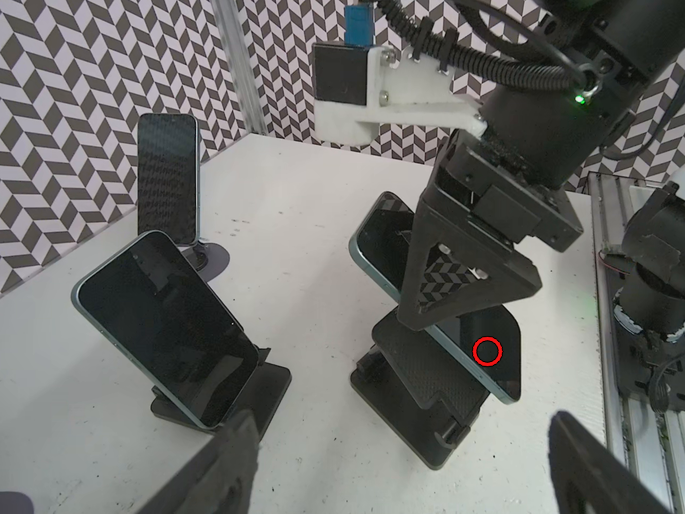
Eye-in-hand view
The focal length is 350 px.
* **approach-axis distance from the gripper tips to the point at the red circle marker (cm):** 11.1
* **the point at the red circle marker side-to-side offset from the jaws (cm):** 6.3 right
